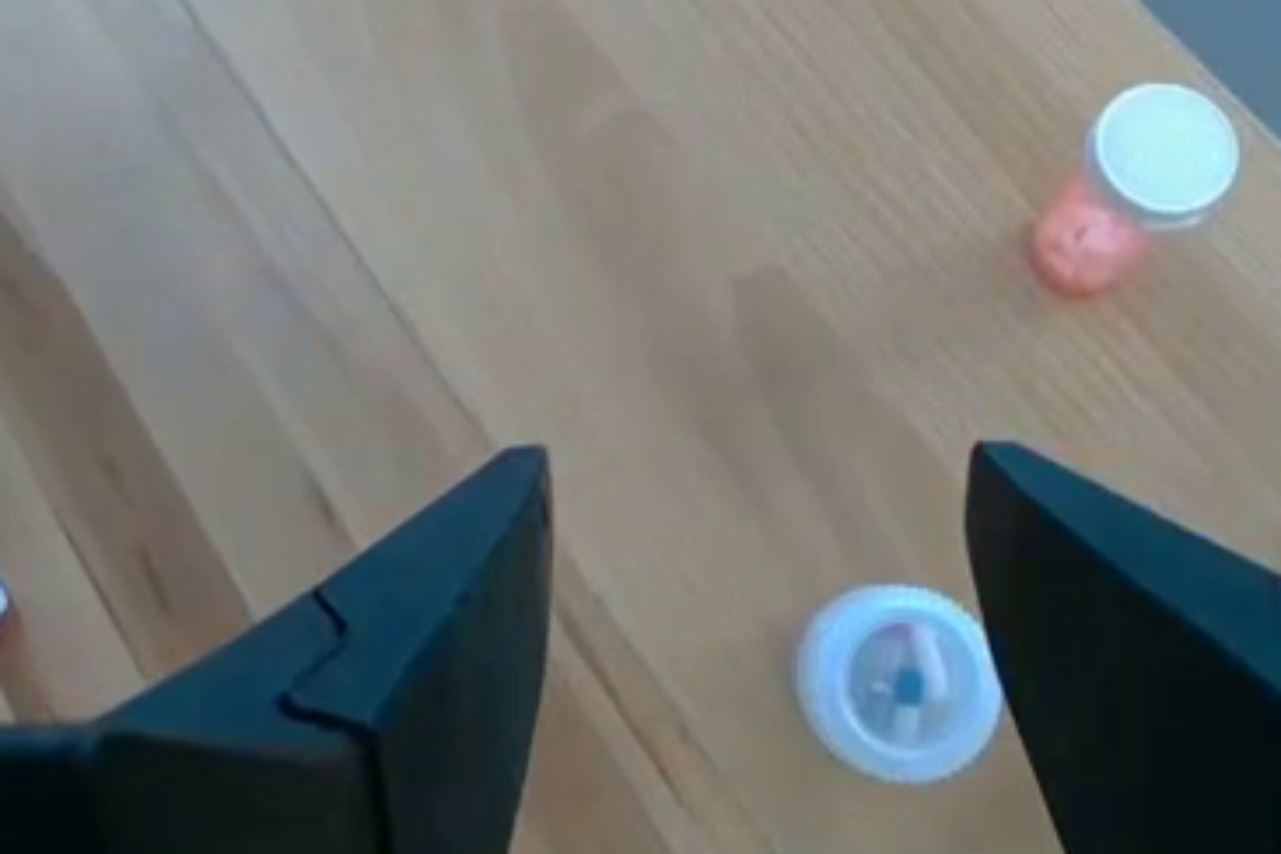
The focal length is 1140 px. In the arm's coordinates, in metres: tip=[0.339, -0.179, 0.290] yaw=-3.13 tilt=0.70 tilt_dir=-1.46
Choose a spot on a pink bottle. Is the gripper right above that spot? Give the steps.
Pink bottle: pixel (1149, 187)
Going straight down, the gripper lands at: (771, 601)
Offset right in the picture ~ 0.072 m
Offset up in the picture ~ 0.069 m
Picture right, in the arm's axes = (cos(yaw), sin(yaw)) = (cos(-3.13), sin(-3.13)) = (-1.000, -0.012)
Picture up, in the arm's axes = (-sin(yaw), cos(yaw)) = (0.012, -1.000)
Move = offset right * picture right + offset up * picture up = 0.072 * (-1.000, -0.012) + 0.069 * (0.012, -1.000) = (-0.071, -0.070) m
New position = tip + move = (0.339, -0.179) + (-0.071, -0.070) = (0.268, -0.249) m
Length of the move = sqrt((-0.071)**2 + (-0.070)**2) = 0.100 m
Lined up (within 0.02 m)? 0.100 >= 0.02, so no
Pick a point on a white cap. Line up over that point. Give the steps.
White cap: pixel (901, 694)
Going straight down, the gripper lands at: (771, 601)
Offset right in the picture ~ 0.022 m
Offset up in the picture ~ -0.019 m
Picture right, in the arm's axes = (cos(yaw), sin(yaw)) = (cos(-3.13), sin(-3.13)) = (-1.000, -0.012)
Picture up, in the arm's axes = (-sin(yaw), cos(yaw)) = (0.012, -1.000)
Move = offset right * picture right + offset up * picture up = 0.022 * (-1.000, -0.012) + (-0.019) * (0.012, -1.000) = (-0.022, 0.019) m
New position = tip + move = (0.339, -0.179) + (-0.022, 0.019) = (0.317, -0.160) m
Length of the move = sqrt((-0.022)**2 + 0.019**2) = 0.029 m
Already lined up (within 0.02 m)? 0.029 >= 0.02, so no
